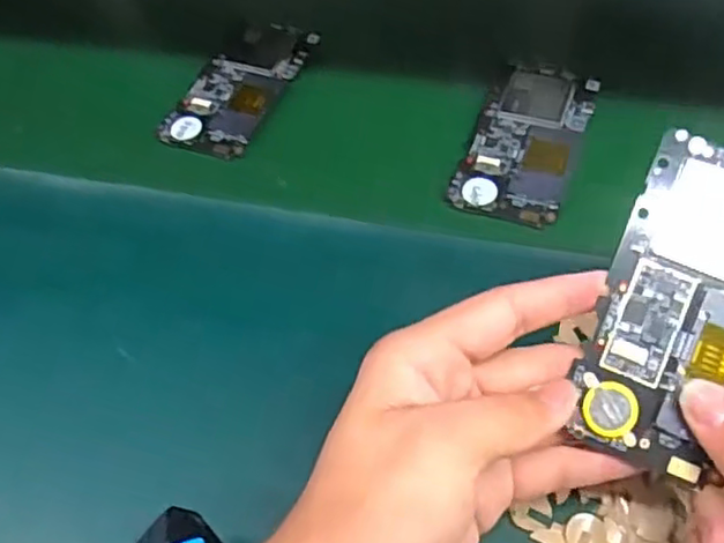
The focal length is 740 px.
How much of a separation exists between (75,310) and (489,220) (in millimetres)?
232

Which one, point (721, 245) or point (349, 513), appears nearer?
point (349, 513)

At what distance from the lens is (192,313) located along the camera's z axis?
39.4 cm

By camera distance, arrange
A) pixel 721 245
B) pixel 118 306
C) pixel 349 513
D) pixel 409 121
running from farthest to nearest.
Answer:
pixel 409 121 > pixel 118 306 > pixel 721 245 > pixel 349 513

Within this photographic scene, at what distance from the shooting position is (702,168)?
0.932 feet

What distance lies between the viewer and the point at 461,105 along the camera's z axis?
1.548 feet

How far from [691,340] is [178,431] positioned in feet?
0.798

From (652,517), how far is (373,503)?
0.501ft

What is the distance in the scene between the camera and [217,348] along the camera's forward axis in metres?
0.387

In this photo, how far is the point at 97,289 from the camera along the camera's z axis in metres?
0.412

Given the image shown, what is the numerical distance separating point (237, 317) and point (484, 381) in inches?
6.24

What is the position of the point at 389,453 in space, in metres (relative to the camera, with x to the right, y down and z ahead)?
(0.009, 0.056, 0.228)

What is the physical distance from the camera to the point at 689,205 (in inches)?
11.12

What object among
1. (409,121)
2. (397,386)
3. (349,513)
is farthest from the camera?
(409,121)

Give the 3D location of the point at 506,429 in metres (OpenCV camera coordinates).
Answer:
(0.048, 0.052, 0.243)

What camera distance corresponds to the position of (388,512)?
22.1 cm

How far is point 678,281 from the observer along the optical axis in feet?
0.917

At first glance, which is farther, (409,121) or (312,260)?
(409,121)

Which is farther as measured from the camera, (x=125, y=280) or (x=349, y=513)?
(x=125, y=280)

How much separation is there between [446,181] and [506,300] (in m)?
0.178

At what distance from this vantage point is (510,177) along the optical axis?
1.420 feet

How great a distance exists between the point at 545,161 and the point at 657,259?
16.5 centimetres

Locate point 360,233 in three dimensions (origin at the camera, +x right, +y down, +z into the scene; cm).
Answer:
(0.0, -2.1, 40.6)
